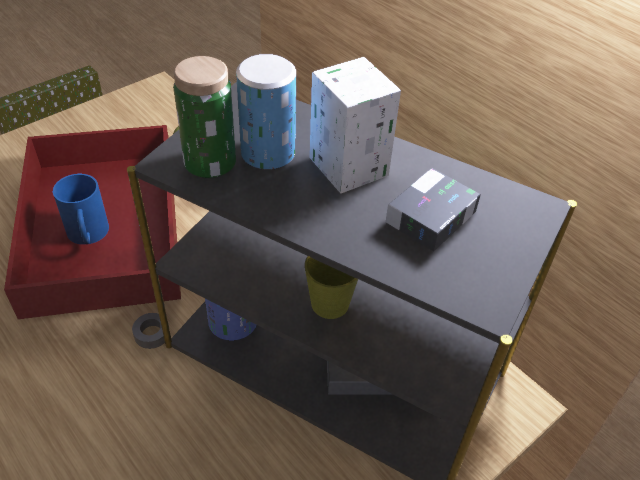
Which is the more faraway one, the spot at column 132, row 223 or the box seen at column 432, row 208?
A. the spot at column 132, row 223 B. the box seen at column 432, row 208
A. the spot at column 132, row 223

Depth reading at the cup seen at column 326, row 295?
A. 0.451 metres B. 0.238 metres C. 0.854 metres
C. 0.854 metres

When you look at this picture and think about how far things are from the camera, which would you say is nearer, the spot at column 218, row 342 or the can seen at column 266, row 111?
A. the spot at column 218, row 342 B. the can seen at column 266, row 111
B. the can seen at column 266, row 111

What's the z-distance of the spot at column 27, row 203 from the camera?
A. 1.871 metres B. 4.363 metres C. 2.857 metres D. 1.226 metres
D. 1.226 metres

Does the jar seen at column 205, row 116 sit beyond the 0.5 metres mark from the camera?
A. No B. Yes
B. Yes

